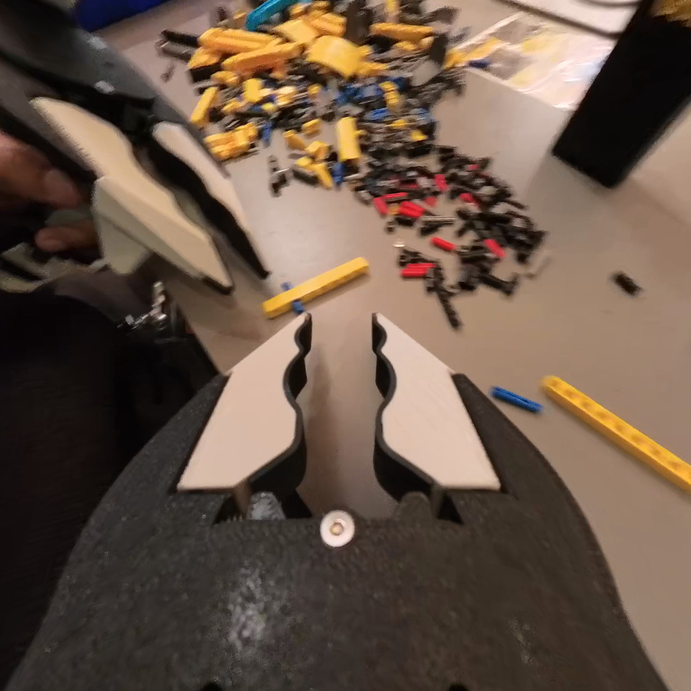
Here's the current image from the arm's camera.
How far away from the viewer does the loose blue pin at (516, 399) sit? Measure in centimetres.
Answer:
14.7 centimetres
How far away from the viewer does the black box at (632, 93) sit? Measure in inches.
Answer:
6.9 inches
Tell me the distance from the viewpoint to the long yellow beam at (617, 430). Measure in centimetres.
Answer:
14.0 centimetres
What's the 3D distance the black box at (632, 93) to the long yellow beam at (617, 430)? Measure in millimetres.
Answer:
200 millimetres
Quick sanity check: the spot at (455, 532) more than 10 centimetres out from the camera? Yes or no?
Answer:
no
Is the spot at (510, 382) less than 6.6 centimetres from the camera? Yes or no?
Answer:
no
